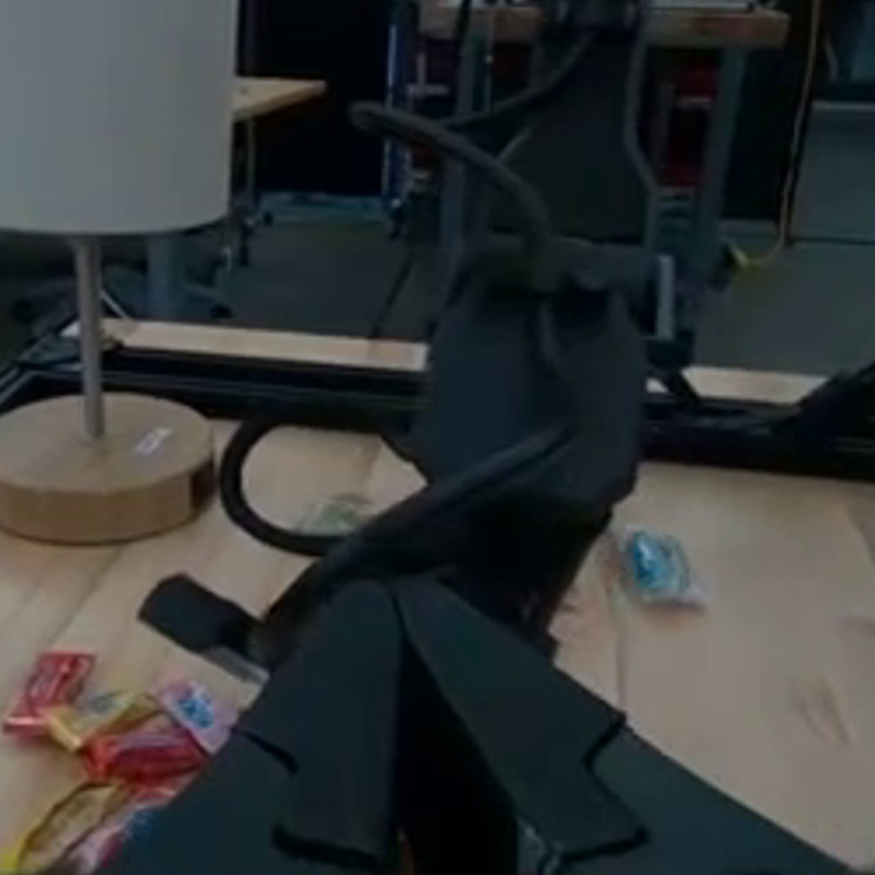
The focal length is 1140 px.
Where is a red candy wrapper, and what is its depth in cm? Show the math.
Position in the image: (141, 754)
Opposite edges: (88, 770), (192, 740)
Size in the image = √((192 - 88)² + (770 - 740)²) = 108 px
Actual size ≈ 4.3 cm
Depth = focal length × actual size / size in the image = 1140 × 4.3 / 108 = 45.4 cm
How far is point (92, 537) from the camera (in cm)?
61.0
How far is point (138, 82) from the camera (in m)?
0.530
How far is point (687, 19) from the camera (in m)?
2.415
